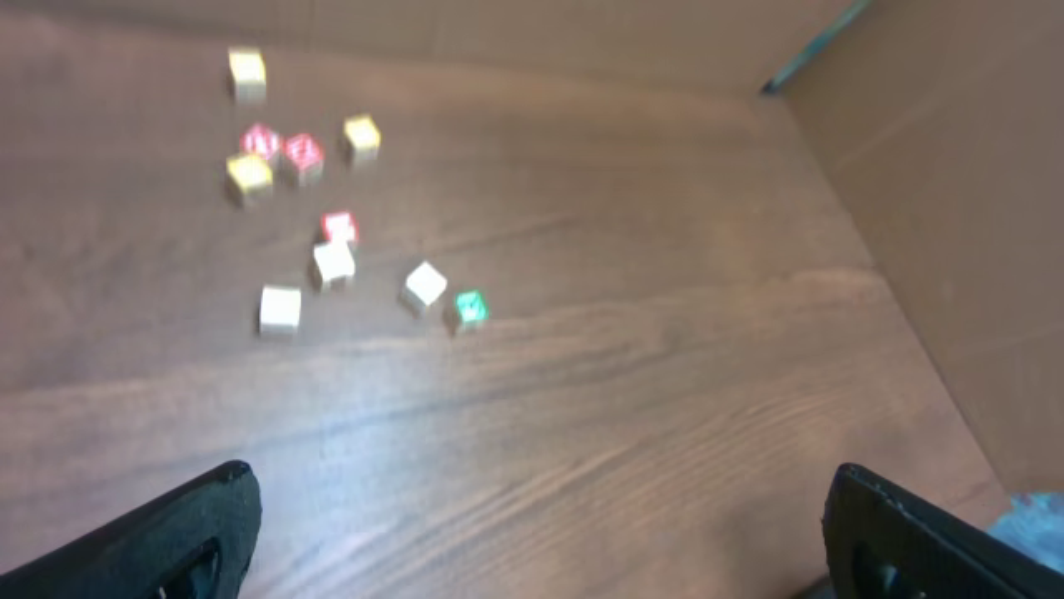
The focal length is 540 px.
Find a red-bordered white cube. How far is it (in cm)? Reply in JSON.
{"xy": [305, 155], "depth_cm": 52.6}
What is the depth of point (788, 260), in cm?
84.9
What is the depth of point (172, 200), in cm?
48.5
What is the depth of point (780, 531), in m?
0.619
